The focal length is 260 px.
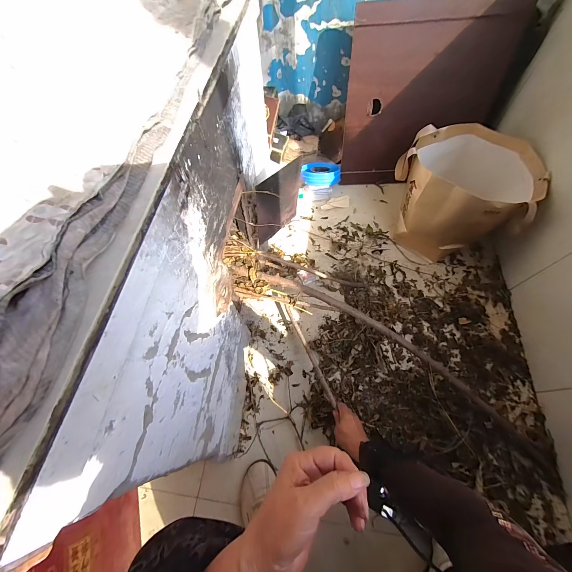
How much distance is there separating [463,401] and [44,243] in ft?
2.908

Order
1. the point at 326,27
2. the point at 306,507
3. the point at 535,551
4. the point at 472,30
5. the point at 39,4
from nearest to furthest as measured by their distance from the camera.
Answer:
the point at 306,507 < the point at 535,551 < the point at 39,4 < the point at 472,30 < the point at 326,27

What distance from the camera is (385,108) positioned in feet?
2.954

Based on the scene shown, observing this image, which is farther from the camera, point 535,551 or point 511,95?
point 511,95

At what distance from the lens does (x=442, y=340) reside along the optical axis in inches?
30.27

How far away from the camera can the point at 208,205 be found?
39.3cm

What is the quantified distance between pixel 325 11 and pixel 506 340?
1154 mm

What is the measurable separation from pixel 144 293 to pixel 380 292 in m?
0.739

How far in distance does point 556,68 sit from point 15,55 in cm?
121.4

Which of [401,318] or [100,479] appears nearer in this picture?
[100,479]

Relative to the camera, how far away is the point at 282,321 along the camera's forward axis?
2.684 feet

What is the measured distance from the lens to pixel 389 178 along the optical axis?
1.052m

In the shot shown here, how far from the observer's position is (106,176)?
9.34 inches

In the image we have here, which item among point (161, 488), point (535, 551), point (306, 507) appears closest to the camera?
point (306, 507)

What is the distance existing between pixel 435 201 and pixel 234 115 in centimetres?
60.7

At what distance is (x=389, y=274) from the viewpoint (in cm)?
87.2

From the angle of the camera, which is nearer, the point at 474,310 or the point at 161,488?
the point at 161,488

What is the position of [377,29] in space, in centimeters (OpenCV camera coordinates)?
(27.1, -76.5, 76.9)

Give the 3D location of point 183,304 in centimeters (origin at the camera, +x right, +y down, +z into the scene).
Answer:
(-13.4, 2.5, 33.8)

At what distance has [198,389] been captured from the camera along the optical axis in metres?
0.412

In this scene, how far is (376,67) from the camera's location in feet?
2.723

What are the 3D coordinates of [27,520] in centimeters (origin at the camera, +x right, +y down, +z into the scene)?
(-15.3, 13.9, 15.3)

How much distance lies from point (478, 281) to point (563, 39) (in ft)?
2.299
